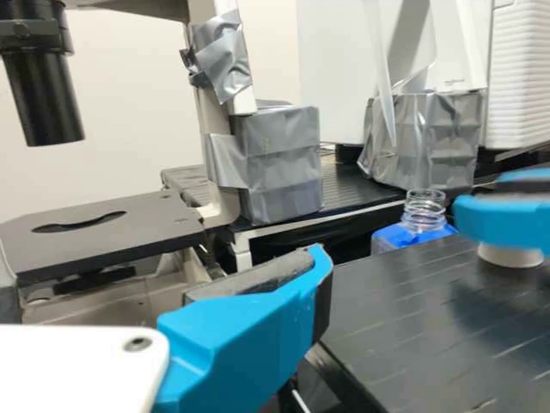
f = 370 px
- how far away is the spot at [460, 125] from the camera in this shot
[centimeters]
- 42.7cm
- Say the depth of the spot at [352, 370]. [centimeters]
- 17.4cm
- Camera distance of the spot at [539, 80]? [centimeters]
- 44.5cm
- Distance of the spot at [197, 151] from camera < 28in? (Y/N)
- N
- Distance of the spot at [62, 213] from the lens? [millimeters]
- 403mm
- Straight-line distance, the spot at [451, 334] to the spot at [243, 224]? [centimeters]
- 23.0cm
